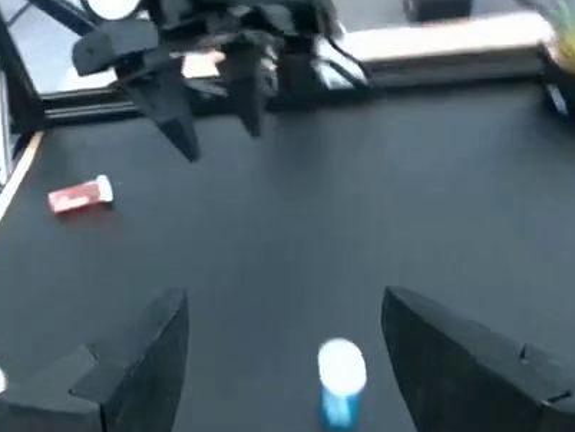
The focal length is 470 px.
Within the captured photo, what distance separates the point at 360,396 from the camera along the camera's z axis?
0.322m

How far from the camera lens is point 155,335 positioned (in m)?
0.076

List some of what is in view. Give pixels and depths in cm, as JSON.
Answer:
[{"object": "blue bottle", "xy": [340, 381], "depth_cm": 27.4}]

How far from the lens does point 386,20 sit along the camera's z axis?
2755 millimetres

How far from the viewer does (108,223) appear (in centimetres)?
45.7

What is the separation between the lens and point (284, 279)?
0.397 meters

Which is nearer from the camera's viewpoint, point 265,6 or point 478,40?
point 265,6

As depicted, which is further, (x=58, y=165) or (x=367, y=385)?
(x=58, y=165)

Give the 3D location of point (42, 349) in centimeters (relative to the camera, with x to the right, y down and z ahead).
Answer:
(-20.0, 10.9, 35.5)

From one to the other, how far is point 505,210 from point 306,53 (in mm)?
286

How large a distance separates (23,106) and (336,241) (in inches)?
17.72

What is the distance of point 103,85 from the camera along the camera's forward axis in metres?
0.621

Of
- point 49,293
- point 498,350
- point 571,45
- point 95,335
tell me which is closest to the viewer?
point 498,350

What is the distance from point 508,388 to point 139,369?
0.052 m

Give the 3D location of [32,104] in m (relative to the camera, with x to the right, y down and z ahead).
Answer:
(-0.338, -0.148, 0.581)

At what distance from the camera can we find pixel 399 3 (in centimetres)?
291.2

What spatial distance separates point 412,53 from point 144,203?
15.70 inches

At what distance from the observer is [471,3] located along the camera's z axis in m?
2.695
